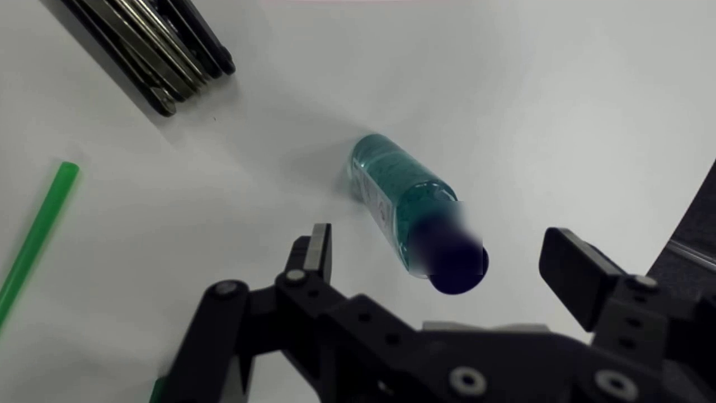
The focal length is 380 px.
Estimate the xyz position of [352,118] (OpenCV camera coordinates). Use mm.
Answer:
(0, -49, 227)

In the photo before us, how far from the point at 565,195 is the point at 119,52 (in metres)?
0.29

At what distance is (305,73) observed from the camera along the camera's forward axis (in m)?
0.21

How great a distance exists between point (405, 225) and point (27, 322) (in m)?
0.24

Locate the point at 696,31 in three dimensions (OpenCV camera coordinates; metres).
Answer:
(0.225, -0.111, 0.251)

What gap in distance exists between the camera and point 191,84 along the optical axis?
185 mm

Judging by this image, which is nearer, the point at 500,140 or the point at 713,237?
the point at 500,140

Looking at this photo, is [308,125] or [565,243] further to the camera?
[308,125]

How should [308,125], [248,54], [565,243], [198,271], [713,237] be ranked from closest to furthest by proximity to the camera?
[565,243] → [248,54] → [308,125] → [198,271] → [713,237]

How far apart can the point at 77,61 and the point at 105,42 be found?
3.7 centimetres

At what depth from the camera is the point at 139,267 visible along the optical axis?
237 millimetres

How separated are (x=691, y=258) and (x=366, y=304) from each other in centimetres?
60.3

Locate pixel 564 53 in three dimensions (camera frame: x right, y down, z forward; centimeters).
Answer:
(13.2, -9.2, 23.8)

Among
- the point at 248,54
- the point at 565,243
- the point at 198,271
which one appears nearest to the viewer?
the point at 565,243

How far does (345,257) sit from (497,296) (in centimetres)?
13.5

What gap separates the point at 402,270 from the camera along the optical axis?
27.9cm

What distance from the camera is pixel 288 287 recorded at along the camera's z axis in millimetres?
111

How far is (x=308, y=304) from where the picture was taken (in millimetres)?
103

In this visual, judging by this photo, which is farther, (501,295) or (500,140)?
(501,295)

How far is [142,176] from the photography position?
0.709 ft

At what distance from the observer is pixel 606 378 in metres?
0.07

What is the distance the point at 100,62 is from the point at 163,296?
0.14m

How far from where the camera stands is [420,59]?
0.22 meters
